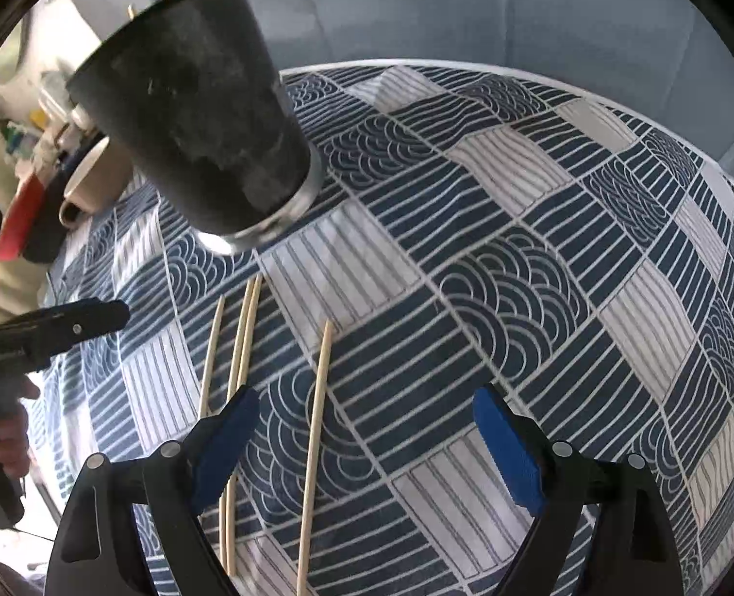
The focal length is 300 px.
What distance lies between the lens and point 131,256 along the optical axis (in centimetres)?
22.1

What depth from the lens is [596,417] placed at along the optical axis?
0.114 m

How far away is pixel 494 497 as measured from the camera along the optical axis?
11.1 cm

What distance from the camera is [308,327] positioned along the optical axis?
0.161m

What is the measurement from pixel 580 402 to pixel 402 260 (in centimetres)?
12.8

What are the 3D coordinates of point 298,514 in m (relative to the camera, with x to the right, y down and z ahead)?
(-0.035, 0.112, 0.122)

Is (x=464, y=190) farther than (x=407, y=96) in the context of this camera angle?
No

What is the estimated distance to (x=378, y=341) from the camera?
15.2 centimetres

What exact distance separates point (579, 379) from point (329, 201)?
18.8 cm

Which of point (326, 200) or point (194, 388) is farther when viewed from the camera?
point (326, 200)

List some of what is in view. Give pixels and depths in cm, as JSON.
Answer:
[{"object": "tumbler", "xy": [193, 112], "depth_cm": 10.0}]

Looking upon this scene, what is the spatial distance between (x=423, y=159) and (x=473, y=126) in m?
0.061

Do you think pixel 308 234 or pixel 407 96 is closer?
pixel 308 234

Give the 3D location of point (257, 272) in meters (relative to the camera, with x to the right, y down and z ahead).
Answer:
(-0.070, -0.017, 0.182)

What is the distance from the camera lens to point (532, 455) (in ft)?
0.219

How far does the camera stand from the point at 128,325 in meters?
0.189

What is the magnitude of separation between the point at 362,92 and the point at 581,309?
26.6 centimetres

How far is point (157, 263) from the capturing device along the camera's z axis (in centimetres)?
20.7
